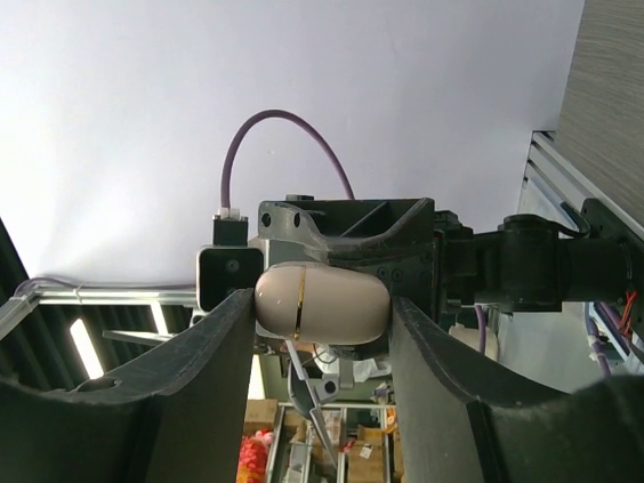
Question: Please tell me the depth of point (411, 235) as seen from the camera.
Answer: 0.185 m.

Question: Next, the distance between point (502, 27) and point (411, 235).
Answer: 0.549 m.

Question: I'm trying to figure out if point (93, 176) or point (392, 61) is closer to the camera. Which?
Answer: Point (392, 61).

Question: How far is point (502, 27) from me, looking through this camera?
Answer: 0.603 m.

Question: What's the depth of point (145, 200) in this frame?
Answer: 0.776 m.

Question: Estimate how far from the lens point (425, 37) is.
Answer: 0.617 m.

